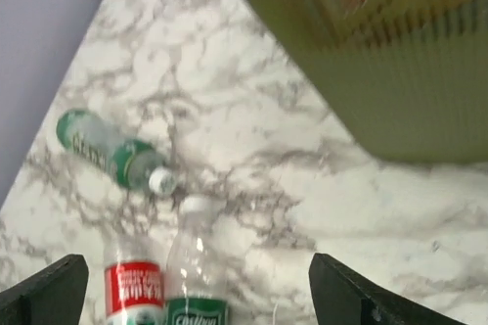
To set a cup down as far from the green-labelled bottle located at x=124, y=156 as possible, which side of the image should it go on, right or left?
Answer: Right.
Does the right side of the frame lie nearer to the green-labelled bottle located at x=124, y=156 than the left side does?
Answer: No.
